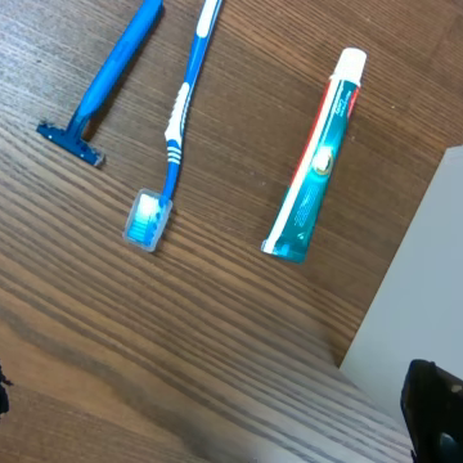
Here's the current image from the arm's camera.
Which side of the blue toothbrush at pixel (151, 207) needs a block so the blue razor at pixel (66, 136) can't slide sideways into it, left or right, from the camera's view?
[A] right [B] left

[B] left

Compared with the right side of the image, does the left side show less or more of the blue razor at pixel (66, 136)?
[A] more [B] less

[A] more

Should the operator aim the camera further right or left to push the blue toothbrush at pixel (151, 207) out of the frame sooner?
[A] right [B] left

[A] right

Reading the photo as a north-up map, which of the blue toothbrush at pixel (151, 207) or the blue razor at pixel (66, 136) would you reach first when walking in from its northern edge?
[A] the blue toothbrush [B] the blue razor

[B] the blue razor

